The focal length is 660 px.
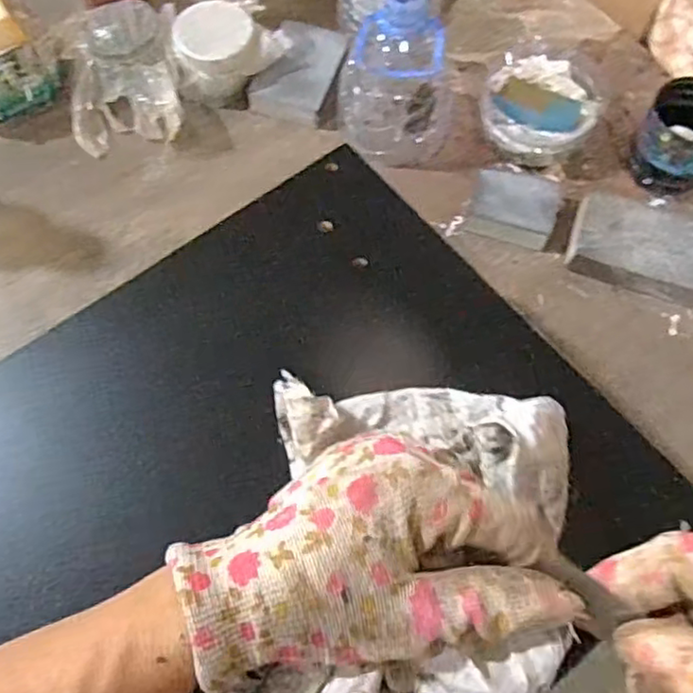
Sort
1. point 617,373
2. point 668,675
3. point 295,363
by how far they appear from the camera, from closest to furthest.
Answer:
point 668,675
point 295,363
point 617,373

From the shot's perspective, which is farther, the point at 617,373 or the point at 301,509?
the point at 617,373

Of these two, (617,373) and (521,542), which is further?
(617,373)

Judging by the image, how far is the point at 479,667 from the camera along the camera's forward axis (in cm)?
23.8

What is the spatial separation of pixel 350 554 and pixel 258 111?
49.3cm

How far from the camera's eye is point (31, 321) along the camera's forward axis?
534 mm

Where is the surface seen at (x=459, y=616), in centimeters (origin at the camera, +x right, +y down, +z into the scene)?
(3.7, 9.0, 22.5)

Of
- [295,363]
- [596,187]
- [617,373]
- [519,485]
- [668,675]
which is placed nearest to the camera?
[668,675]

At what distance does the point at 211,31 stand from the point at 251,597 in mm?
516

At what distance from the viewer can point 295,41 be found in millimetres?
611

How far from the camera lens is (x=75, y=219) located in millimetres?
565

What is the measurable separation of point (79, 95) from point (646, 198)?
1.716 ft

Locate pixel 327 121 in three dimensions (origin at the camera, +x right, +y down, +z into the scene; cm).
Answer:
(-1.8, -21.2, 60.6)

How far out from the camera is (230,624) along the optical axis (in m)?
0.222

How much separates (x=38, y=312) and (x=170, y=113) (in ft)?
0.680

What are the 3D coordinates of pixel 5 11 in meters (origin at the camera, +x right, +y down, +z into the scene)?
(-0.295, -0.289, 0.540)

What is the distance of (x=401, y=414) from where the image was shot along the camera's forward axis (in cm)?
32.0

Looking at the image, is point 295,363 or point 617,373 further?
point 617,373

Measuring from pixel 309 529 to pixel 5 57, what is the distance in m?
0.538

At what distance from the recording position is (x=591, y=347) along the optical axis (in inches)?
20.91

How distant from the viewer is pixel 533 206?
0.552 meters

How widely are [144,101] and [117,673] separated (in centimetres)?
48.8

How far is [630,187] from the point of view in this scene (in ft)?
1.917
